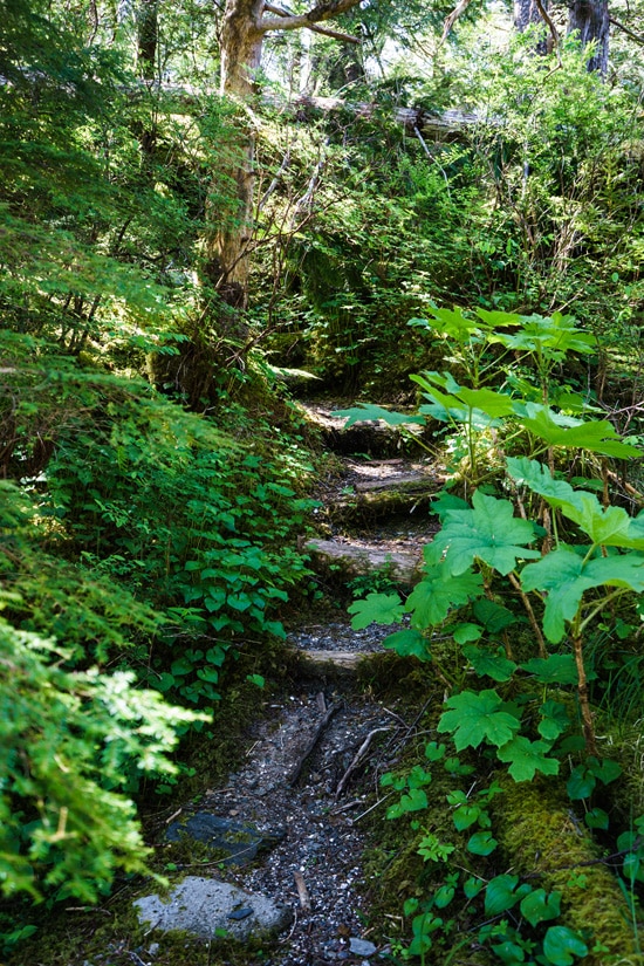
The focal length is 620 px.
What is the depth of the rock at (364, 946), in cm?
214.6
